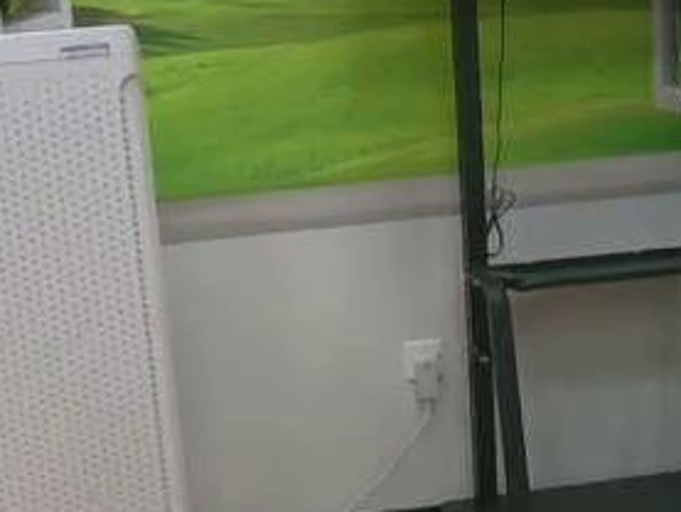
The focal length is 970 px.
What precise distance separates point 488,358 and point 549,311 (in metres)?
0.246

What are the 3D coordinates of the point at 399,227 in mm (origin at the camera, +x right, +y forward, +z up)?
(120, 2059, 55)

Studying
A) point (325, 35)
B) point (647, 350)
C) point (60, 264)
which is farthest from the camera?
point (647, 350)

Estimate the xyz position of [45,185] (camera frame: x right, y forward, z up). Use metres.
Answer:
(-0.439, 1.429, 0.103)

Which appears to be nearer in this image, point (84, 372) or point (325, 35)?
point (84, 372)

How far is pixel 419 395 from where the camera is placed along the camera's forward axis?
6.839ft

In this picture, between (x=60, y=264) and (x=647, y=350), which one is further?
(x=647, y=350)

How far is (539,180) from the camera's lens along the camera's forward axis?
208.9cm

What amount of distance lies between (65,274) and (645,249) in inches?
50.07

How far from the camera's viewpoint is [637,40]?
2.085 metres

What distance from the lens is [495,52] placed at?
6.706 feet

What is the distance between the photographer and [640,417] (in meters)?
2.186

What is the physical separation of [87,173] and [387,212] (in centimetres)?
77.5

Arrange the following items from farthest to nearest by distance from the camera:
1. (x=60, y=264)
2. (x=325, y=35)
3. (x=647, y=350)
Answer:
(x=647, y=350), (x=325, y=35), (x=60, y=264)

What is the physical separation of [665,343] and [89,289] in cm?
131.2

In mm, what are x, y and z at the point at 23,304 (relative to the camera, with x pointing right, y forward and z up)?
(-481, 1441, -73)

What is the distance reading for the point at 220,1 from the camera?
1.955 m

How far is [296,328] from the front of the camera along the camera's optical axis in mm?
2051

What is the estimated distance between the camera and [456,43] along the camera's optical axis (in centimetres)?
190.4

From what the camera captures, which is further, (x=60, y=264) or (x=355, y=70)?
(x=355, y=70)

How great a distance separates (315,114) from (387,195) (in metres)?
0.222

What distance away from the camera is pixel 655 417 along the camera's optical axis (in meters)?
2.191

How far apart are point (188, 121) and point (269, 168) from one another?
0.618ft
